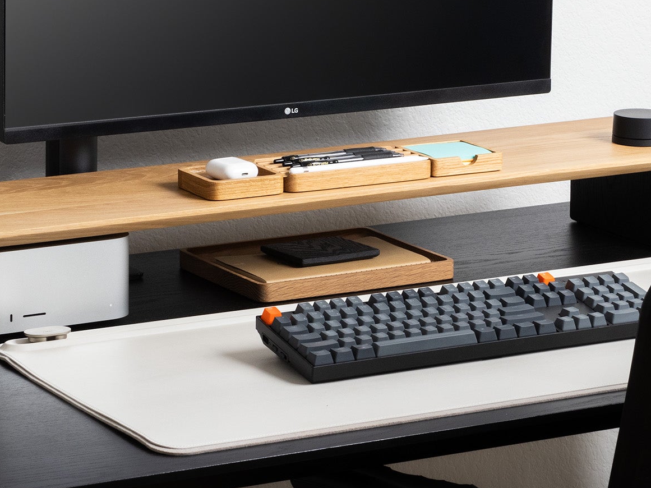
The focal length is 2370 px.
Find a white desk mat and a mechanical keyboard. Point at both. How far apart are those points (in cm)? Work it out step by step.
White desk mat: pixel (270, 395), depth: about 217.8 cm
Mechanical keyboard: pixel (449, 323), depth: about 228.9 cm
Gap in the image plane: about 18.0 cm
Depth gap = 228.9 - 217.8 = 11.1 cm
Total distance = sqrt(gap in the image plane^2 + depth gap^2) = sqrt(18.0^2 + 11.1^2) = 21.1 cm
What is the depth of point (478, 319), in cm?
230.2
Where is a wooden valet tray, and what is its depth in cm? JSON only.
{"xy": [316, 279], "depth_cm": 248.4}
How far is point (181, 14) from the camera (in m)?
2.509
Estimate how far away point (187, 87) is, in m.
2.529
